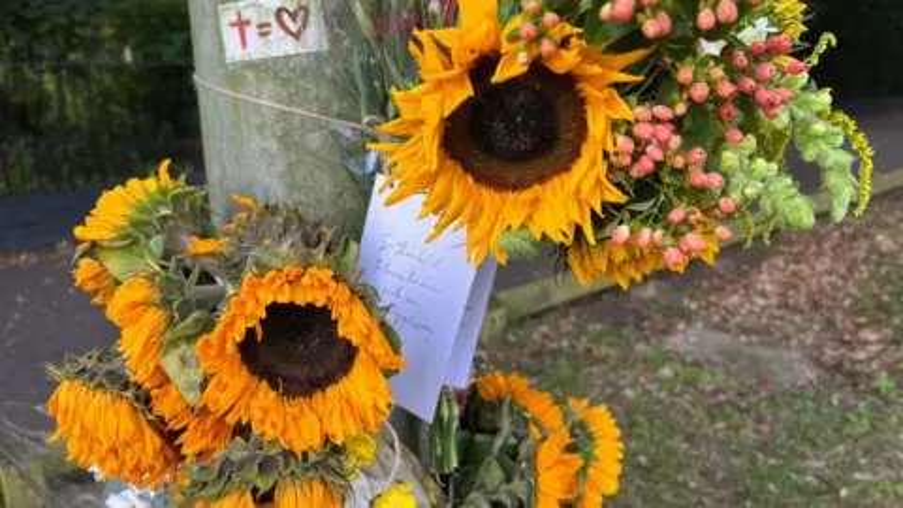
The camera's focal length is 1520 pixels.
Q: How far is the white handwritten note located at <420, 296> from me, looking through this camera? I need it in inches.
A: 37.2 in.
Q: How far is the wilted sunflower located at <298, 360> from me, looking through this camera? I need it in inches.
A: 34.1 in.
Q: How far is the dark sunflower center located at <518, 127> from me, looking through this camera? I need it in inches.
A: 32.1 in.
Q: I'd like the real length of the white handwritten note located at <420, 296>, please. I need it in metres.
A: 0.153 m.
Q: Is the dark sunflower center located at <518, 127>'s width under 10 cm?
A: Yes.
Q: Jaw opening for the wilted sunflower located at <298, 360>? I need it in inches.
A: 4.2 in.
